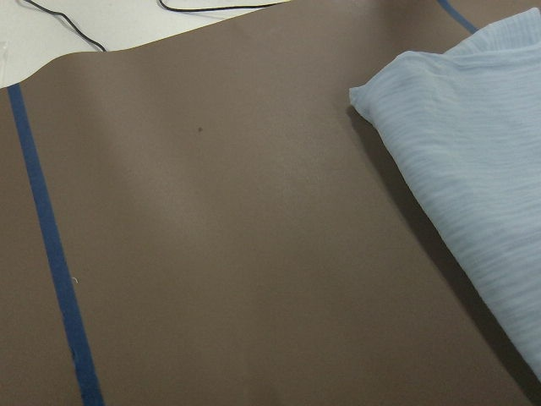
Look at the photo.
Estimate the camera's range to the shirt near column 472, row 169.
The camera is 28.6 centimeters from the shirt near column 472, row 169.
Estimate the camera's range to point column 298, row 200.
The camera is 27.2 centimeters from point column 298, row 200.
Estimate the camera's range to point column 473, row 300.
The camera is 23.8 centimeters from point column 473, row 300.
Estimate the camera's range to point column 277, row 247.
The camera is 25.2 centimeters from point column 277, row 247.
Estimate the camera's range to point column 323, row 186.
The camera is 27.8 centimeters from point column 323, row 186.
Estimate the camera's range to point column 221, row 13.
The camera is 55.0 centimeters from point column 221, row 13.
